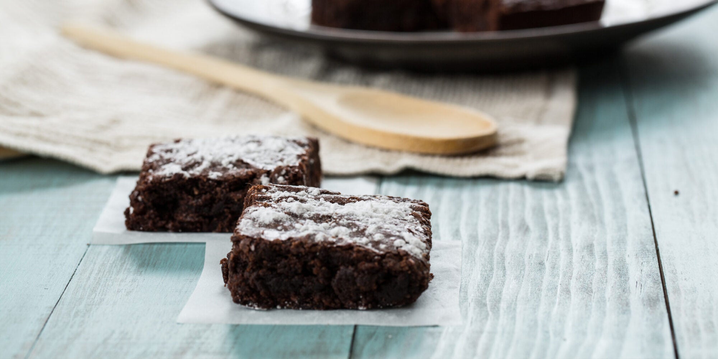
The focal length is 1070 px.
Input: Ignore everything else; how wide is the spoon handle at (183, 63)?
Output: about 1.0 cm
